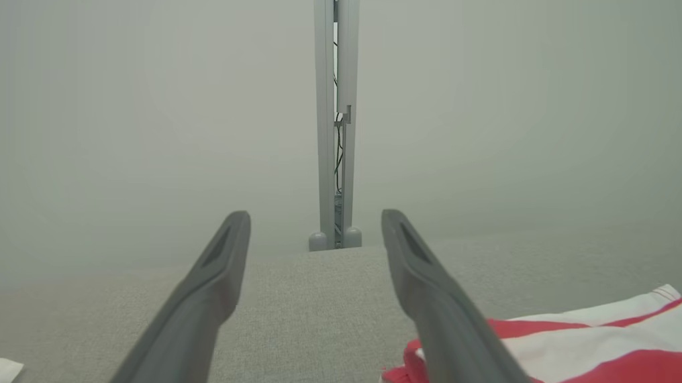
distance from point column 321, row 95 to the grey upright post seen at column 348, row 76: 59mm
camera range to point column 562, row 42: 639mm
point column 625, row 15 distance to camera: 636mm
